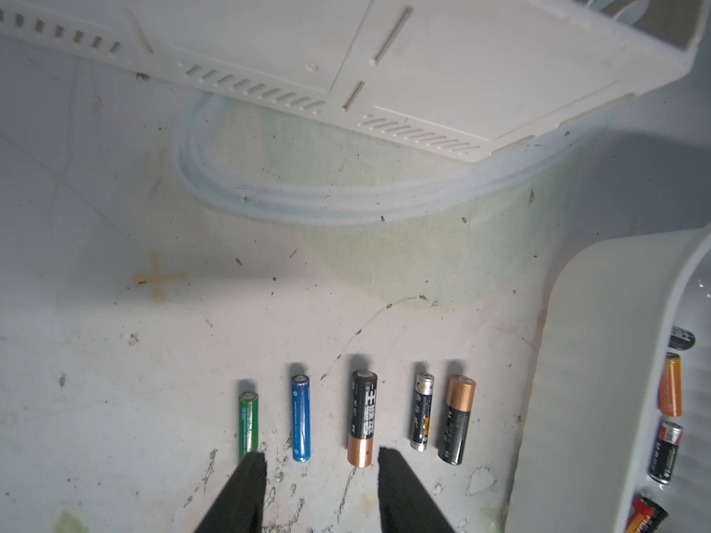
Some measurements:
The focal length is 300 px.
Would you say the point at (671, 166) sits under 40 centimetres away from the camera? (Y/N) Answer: Y
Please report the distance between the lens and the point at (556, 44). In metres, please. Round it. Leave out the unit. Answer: 0.09
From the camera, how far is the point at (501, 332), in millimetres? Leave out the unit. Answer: 199
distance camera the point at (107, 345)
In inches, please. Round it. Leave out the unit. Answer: 5
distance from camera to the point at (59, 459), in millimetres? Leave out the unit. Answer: 127
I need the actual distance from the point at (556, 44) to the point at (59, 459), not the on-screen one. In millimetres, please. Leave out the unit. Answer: 249
